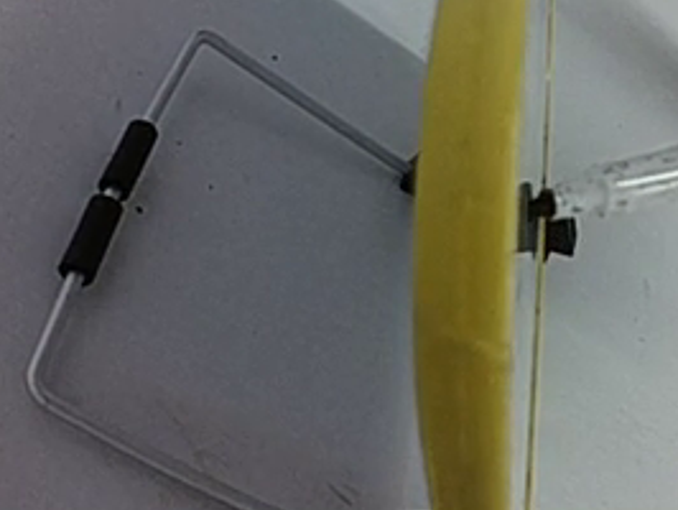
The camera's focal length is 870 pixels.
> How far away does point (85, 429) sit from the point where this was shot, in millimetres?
223 millimetres from the camera.
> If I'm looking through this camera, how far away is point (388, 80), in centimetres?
I'd estimate 37.3 centimetres.
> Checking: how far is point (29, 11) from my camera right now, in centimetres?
28.9 centimetres from the camera.
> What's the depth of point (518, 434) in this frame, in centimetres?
Depth: 29.7 centimetres.
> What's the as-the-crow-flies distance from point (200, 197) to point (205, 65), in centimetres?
About 6.3 centimetres, straight-line.
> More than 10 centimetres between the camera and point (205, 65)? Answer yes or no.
Yes.
